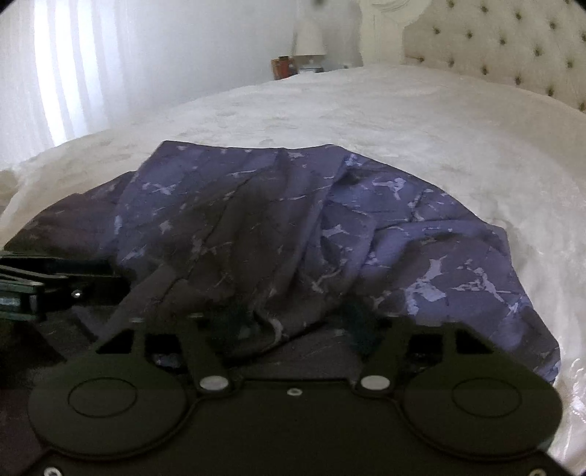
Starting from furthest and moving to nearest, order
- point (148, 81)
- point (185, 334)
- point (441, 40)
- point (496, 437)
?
1. point (148, 81)
2. point (441, 40)
3. point (185, 334)
4. point (496, 437)

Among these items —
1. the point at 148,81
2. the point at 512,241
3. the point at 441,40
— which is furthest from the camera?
the point at 148,81

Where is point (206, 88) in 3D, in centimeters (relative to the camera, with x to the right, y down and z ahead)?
(-50.6, -88.0, 124.9)

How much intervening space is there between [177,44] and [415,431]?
161.5 centimetres

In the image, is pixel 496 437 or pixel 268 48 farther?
pixel 268 48

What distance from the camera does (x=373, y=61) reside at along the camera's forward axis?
1083 mm

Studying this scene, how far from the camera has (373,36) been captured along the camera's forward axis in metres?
0.987

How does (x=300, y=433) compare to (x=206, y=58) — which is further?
(x=206, y=58)

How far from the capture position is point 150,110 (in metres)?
1.136

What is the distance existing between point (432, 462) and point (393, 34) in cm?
137.8

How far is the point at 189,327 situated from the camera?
0.271ft

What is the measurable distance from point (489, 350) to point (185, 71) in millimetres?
1591

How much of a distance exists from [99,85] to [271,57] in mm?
1005

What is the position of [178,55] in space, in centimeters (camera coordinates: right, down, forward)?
(-62.8, -100.9, 106.1)

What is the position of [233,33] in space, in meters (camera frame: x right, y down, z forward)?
(-0.366, -1.208, 1.151)

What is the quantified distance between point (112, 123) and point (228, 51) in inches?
29.22

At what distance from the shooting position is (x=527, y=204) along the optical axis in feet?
0.709

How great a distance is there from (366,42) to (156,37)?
1071 millimetres

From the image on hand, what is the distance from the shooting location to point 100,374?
50 millimetres

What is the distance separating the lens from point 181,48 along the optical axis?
1048 millimetres

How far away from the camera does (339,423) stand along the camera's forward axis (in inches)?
1.80

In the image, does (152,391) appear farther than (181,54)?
No

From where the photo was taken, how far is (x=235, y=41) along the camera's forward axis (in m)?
1.185
